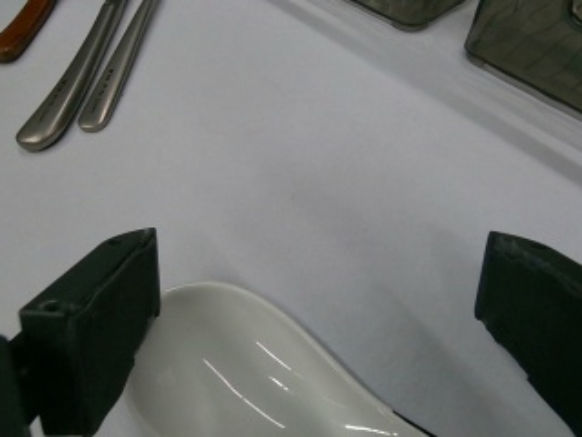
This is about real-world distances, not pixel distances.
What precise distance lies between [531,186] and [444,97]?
0.174ft

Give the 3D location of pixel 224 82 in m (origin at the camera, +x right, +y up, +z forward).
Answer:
(-0.031, 0.064, 0.185)

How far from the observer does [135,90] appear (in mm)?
186

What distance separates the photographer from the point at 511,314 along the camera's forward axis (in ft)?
0.271

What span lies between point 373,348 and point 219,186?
80mm

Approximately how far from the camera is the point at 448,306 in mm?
121

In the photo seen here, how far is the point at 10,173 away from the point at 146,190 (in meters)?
0.063

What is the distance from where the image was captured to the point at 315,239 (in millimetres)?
136

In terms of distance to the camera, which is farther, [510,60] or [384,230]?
[510,60]

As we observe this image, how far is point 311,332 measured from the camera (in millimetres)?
118

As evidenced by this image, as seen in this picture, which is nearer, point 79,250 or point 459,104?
point 79,250

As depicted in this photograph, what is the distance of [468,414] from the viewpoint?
10.4cm

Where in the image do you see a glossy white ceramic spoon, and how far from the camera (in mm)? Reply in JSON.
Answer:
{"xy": [257, 374], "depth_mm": 90}

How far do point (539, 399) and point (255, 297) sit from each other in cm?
8.0

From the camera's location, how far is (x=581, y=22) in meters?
0.141

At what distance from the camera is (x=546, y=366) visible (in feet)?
0.243

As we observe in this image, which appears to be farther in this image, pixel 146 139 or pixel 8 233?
pixel 146 139

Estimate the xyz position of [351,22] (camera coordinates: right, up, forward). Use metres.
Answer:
(0.031, 0.101, 0.206)
